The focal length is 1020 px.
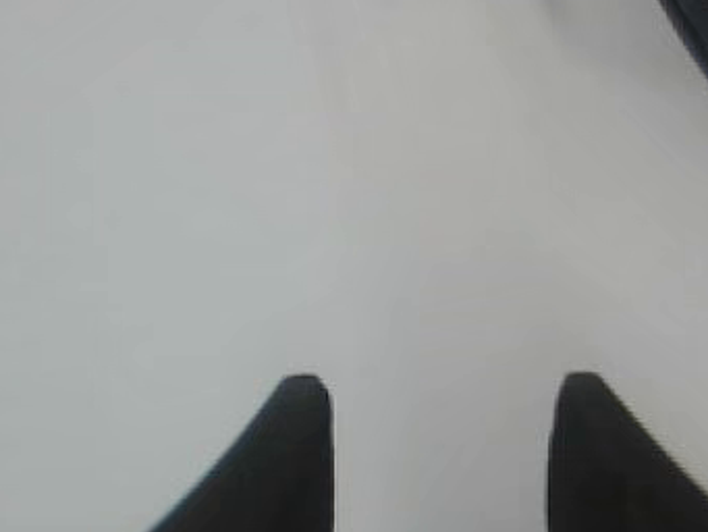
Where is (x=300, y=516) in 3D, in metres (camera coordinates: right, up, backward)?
(-0.005, -0.023, -0.098)

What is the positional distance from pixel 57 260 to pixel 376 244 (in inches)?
5.06

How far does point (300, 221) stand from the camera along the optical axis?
420 millimetres

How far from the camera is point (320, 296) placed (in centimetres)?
40.0

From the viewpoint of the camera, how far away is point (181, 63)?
18.65 inches

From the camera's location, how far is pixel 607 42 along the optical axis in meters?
0.46

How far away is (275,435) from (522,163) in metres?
0.34

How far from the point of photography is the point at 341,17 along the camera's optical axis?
0.48m

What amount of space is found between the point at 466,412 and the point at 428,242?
0.242ft

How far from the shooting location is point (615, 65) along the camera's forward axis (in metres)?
0.45

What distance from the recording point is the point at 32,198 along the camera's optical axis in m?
0.44

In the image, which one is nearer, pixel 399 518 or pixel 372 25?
pixel 399 518

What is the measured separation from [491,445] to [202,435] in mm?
103

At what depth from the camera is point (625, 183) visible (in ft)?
1.36

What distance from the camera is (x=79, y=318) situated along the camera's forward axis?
407mm

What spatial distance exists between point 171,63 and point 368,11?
0.314 feet

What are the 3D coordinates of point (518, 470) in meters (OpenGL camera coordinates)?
(0.057, -0.070, -0.356)

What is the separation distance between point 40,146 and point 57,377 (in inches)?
4.52

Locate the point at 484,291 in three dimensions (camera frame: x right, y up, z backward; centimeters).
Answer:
(5.1, -1.0, -39.4)
